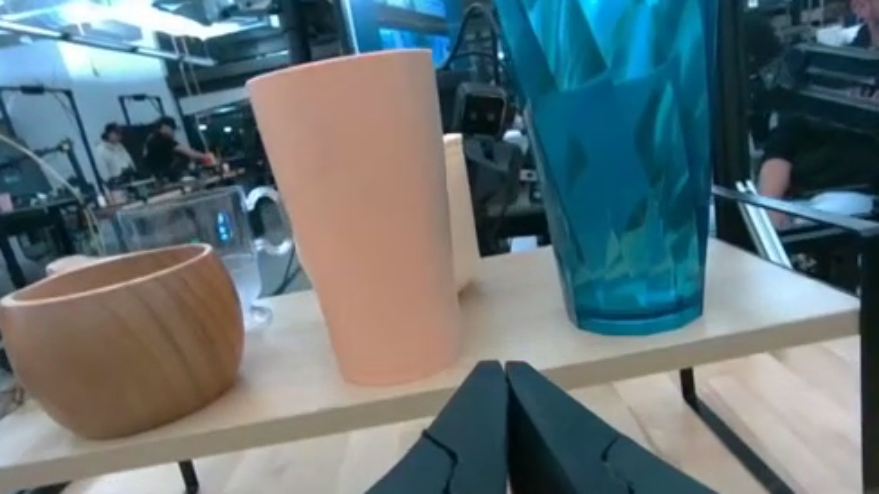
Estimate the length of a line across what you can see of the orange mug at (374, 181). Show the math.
True size ~ 13.3 cm
Edges: (337, 58), (432, 375)
Apparent size = sqrt((432 - 337)**2 + (375 - 58)**2) = 331 px
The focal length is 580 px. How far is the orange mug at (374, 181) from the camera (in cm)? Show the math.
Distance from the camera = focal length * true size / apparent size = 580 * 13.3 / 331 = 23.3 cm
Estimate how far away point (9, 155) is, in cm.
390.3
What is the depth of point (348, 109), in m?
0.209
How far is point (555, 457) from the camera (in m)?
0.070
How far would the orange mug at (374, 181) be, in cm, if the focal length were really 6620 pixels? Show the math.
Distance from the camera = focal length * true size / apparent size = 6620 * 13.3 / 331 = 266.0 cm
